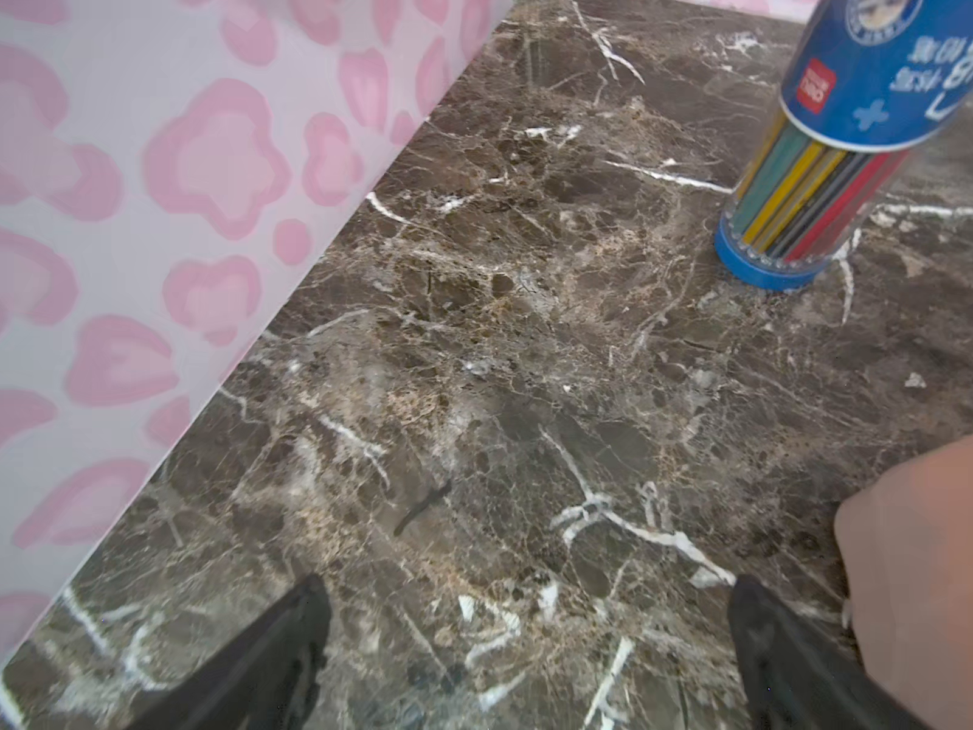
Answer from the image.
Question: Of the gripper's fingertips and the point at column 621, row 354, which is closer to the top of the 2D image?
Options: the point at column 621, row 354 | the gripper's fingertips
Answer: the point at column 621, row 354

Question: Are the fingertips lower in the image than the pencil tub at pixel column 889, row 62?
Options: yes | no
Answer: yes

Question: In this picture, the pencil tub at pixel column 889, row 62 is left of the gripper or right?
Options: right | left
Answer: right

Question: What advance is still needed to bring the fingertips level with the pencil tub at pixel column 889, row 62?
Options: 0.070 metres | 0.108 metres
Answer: 0.108 metres

